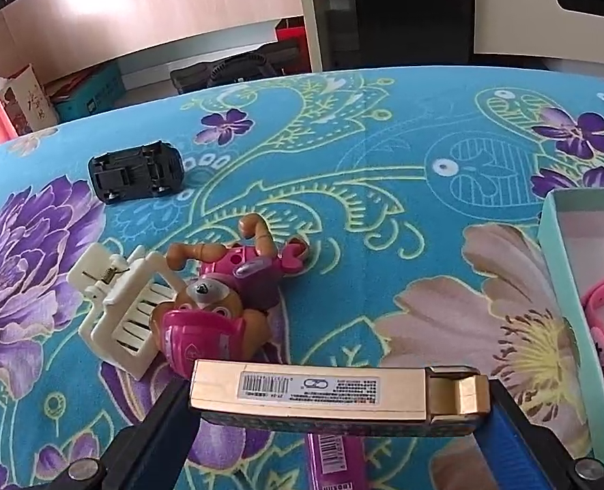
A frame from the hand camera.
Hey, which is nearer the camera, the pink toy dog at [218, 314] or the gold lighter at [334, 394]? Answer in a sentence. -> That would be the gold lighter.
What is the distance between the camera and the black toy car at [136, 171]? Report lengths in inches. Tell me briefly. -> About 9.9 inches from the camera.
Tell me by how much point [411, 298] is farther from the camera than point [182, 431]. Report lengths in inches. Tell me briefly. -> 3.0 inches farther.
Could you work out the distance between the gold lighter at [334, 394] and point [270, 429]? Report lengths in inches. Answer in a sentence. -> It's about 0.9 inches.
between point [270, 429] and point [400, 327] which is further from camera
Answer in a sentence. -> Point [400, 327] is further away.
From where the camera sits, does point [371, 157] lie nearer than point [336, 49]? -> yes
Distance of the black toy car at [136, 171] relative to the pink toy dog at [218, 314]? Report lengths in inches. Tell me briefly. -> Around 5.8 inches.
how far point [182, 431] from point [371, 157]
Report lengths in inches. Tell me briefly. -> About 7.4 inches.
